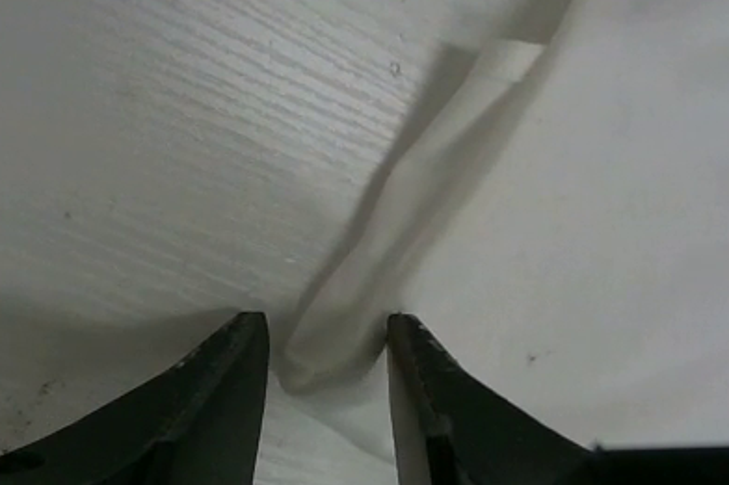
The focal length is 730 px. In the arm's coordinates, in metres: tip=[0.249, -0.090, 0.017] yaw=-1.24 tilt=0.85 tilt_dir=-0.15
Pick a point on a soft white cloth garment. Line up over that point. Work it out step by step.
Soft white cloth garment: pixel (670, 222)
Spot straight below the gripper: (302, 319)
Gap right in the image: about 0.111 m
Gap up in the image: about 0.015 m
Image right, in the arm's axes = (cos(yaw), sin(yaw)) = (cos(-1.24), sin(-1.24)) = (0.325, -0.946)
Image up, in the arm's axes = (-sin(yaw), cos(yaw)) = (0.946, 0.325)
Move = gap right * image right + gap up * image up = 0.111 * (0.325, -0.946) + 0.015 * (0.946, 0.325) = (0.050, -0.100) m
Goal = tip + move = (0.249, -0.090) + (0.050, -0.100) = (0.299, -0.190) m
Distance to move = sqrt(0.050^2 + (-0.100)^2) = 0.112 m
Lined up already (within 0.02 m)? 0.112 >= 0.02, so no
